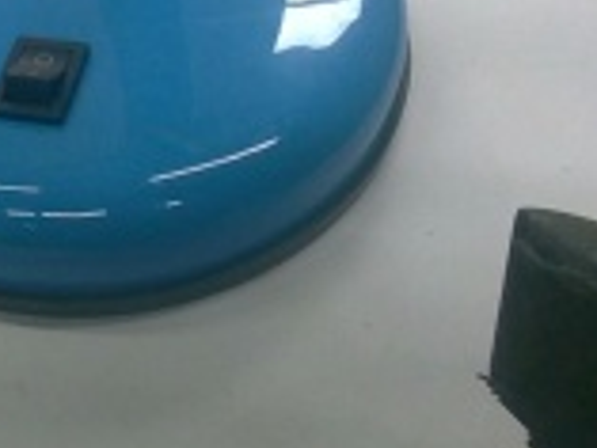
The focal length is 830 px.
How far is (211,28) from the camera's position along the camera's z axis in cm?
17.0

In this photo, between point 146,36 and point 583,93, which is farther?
point 583,93

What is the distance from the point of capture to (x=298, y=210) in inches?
6.34

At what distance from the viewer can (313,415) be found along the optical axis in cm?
14.7

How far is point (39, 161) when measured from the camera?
146 millimetres

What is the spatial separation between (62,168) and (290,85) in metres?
0.05

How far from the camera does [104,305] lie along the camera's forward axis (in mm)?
152

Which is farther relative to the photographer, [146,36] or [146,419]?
[146,36]

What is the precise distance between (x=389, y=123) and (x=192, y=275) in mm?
56

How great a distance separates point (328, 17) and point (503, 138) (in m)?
0.05

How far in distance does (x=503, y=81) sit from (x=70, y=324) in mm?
114

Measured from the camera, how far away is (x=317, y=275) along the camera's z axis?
6.49 inches

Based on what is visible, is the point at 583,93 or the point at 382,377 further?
the point at 583,93

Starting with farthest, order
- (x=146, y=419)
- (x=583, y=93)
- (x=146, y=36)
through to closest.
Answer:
(x=583, y=93)
(x=146, y=36)
(x=146, y=419)

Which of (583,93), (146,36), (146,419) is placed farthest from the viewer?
(583,93)

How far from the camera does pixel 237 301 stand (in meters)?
0.16

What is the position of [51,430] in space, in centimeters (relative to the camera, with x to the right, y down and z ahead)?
(-4.3, 3.7, 13.9)

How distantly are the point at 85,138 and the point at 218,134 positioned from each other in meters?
0.03

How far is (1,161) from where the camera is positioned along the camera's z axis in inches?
5.72

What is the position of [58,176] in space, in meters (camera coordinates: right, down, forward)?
(-0.043, -0.009, 0.145)

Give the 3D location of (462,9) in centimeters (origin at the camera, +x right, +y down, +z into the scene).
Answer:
(3.8, -5.2, 21.6)

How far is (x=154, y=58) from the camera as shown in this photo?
163 millimetres
